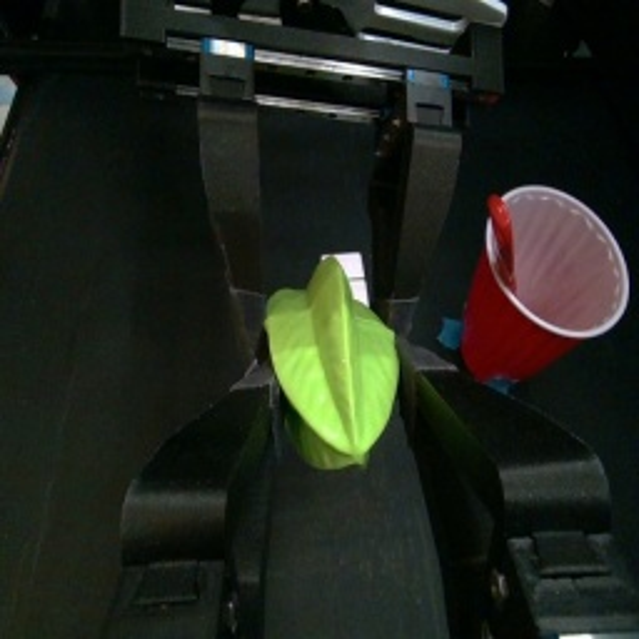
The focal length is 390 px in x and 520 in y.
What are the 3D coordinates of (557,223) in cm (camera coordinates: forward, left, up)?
(30.2, -18.3, 5.5)

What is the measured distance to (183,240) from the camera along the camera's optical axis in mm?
384

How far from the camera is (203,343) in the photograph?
1.115ft

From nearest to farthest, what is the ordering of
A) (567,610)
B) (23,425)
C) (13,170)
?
(567,610) → (23,425) → (13,170)

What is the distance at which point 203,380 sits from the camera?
0.325 m

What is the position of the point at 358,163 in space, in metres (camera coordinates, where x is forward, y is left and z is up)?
(0.456, -0.043, 0.134)

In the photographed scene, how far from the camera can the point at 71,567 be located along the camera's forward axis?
0.853ft

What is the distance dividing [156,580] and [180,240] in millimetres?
346

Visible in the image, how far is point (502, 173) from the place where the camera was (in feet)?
1.565

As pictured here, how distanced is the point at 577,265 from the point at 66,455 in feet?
1.323

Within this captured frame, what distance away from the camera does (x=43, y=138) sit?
42.5 centimetres

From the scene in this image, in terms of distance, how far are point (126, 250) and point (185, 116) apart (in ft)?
0.530

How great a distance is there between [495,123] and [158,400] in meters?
0.483

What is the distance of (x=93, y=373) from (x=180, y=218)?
0.464ft

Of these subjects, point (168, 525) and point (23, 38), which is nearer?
point (168, 525)

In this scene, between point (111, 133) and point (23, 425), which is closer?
point (23, 425)

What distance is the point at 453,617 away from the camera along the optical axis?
0.102 meters

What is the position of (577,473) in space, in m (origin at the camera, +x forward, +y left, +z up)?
(0.072, -0.048, -0.022)

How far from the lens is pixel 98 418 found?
304 millimetres

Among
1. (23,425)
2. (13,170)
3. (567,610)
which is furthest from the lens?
(13,170)

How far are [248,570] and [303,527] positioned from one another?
19.8 centimetres

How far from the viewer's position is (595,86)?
1.882 feet

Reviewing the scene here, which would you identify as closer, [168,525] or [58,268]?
[168,525]
